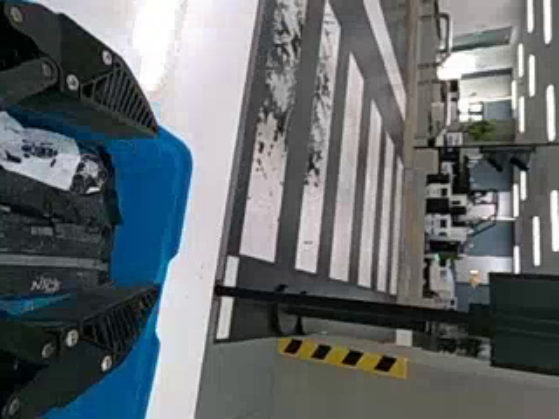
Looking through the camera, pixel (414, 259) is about 6.87 meters away.
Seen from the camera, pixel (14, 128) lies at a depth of 0.29 meters.
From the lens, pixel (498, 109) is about 9.56 meters away.
